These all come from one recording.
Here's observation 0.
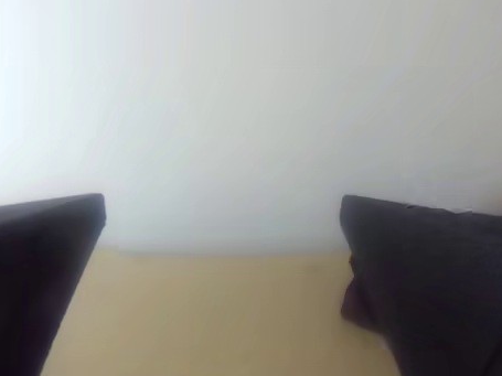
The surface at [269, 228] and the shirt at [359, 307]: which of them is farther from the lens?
the surface at [269, 228]
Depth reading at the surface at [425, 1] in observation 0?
52.5cm
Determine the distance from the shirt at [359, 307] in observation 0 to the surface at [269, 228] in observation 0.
32.1cm
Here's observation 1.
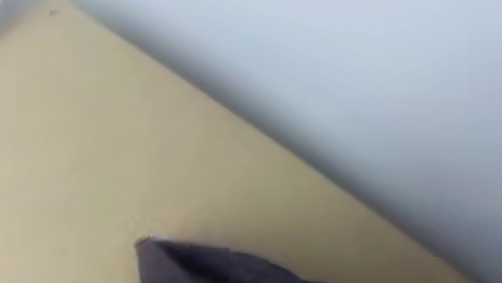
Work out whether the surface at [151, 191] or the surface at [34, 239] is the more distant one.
the surface at [151, 191]
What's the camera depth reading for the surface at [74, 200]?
31.7cm
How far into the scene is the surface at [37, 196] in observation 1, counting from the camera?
30.4cm
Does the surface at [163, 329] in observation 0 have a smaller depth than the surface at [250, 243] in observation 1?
no
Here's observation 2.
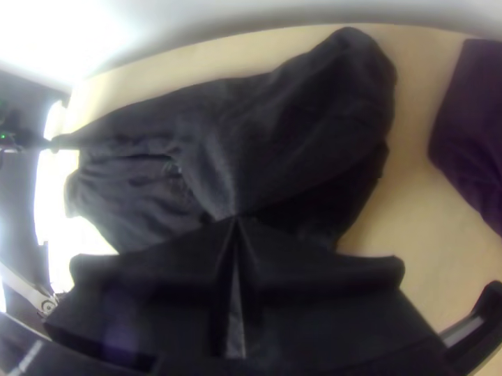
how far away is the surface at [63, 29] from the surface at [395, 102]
84.0cm
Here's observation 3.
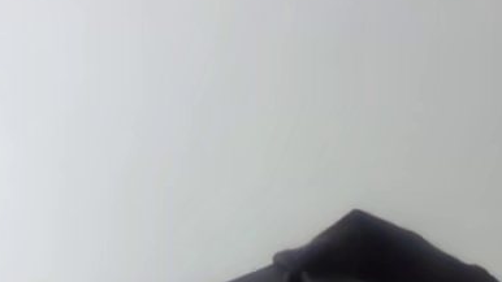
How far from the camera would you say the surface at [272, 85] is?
49.5cm
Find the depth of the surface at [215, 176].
50.7cm
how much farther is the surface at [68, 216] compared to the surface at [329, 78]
9.4cm
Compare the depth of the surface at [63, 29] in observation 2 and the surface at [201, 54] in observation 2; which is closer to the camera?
the surface at [201, 54] in observation 2
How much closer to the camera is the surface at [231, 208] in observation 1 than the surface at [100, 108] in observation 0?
33.8cm
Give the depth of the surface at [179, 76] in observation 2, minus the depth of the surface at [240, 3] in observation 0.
-23.6cm
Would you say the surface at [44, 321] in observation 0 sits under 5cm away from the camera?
no
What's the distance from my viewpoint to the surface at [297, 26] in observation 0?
58.3cm
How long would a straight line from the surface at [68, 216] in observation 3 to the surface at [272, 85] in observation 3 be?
32.9cm
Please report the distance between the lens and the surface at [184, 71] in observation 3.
53.0cm
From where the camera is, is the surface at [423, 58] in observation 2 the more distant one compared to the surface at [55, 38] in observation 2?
no
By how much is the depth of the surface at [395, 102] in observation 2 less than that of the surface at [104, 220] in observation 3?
35.2cm
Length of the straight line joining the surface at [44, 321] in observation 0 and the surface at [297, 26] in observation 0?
60.2cm
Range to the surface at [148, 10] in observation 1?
54.3cm
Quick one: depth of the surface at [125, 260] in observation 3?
53.7cm
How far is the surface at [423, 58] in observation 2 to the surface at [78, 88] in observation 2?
87.6cm
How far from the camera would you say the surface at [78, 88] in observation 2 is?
58.4cm
